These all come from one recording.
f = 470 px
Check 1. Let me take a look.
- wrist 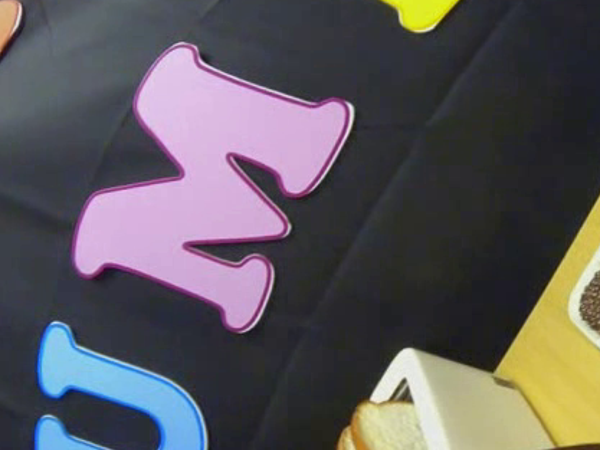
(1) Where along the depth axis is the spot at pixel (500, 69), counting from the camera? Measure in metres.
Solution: 0.599 metres
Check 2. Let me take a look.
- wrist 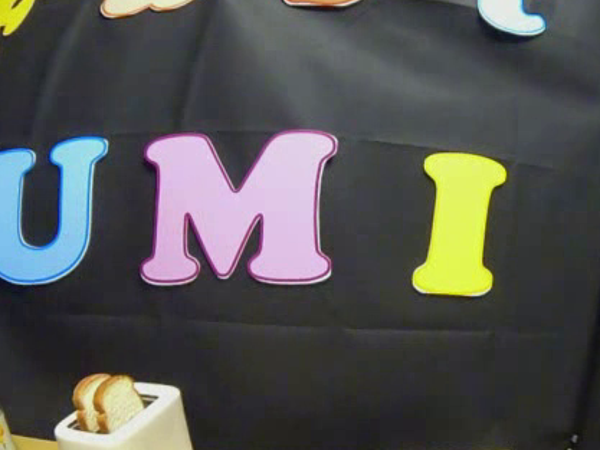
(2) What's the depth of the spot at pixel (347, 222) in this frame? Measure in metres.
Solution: 0.843 metres
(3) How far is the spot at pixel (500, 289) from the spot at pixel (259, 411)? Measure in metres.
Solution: 0.542 metres
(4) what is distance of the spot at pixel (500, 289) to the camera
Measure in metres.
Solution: 0.831 metres
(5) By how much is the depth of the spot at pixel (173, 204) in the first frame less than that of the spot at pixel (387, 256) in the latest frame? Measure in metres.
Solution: 0.219 metres
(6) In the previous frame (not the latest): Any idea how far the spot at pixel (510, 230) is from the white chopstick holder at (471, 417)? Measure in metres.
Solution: 0.356 metres
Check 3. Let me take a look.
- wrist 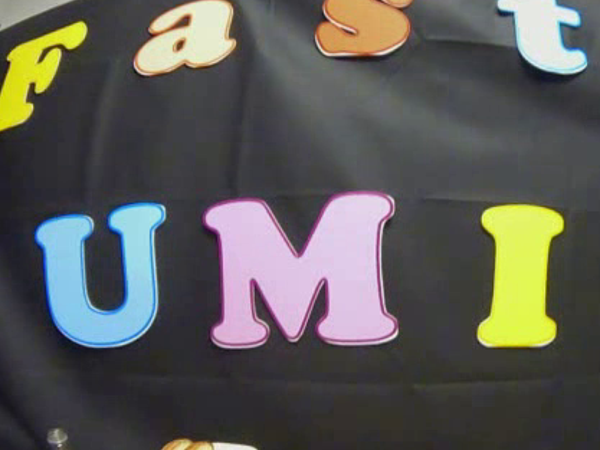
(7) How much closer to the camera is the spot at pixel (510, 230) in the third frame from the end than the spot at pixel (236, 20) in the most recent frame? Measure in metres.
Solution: 0.330 metres
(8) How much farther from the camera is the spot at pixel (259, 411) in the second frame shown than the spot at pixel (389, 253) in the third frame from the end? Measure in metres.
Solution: 0.191 metres
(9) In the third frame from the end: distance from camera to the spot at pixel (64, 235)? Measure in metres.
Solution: 0.621 metres
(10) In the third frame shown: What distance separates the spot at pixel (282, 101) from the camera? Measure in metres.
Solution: 0.912 metres
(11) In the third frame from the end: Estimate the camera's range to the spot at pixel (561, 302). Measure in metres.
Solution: 0.475 metres
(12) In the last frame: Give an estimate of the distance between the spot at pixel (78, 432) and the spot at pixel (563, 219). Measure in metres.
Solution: 1.159 metres
